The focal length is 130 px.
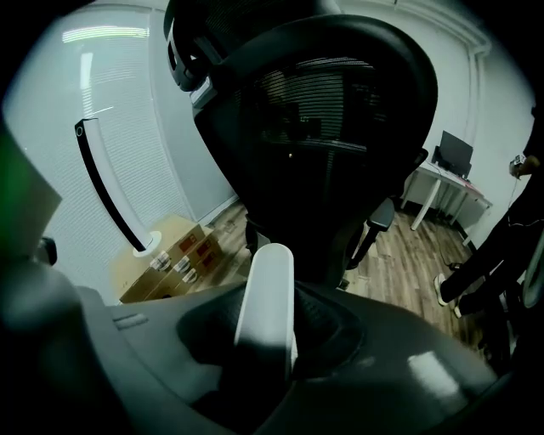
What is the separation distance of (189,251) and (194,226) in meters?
0.17

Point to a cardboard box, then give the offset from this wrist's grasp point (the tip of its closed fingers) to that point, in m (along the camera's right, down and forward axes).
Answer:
[172, 254], offset (-0.614, 0.179, 0.569)

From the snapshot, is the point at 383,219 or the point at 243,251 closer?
the point at 383,219

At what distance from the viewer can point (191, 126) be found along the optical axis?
966mm

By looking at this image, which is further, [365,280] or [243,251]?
[243,251]

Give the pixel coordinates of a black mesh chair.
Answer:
(331, 136)

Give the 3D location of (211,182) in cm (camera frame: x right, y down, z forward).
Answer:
(-70.8, -41.3, 139.4)

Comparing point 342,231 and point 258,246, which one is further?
point 258,246

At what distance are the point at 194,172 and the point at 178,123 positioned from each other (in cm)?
49.7

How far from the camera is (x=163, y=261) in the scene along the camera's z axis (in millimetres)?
618

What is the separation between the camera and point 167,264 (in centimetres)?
64.4

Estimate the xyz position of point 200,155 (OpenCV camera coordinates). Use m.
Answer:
(-0.747, -0.644, 1.165)

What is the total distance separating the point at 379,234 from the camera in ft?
3.58

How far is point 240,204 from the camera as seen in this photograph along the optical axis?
5.696 feet

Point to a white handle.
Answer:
(264,285)

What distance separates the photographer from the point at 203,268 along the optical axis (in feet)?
3.00

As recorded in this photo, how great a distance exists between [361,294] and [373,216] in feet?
2.19

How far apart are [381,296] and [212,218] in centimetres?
180.4

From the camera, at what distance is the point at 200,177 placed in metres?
1.24

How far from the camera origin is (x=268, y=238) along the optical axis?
36.5cm
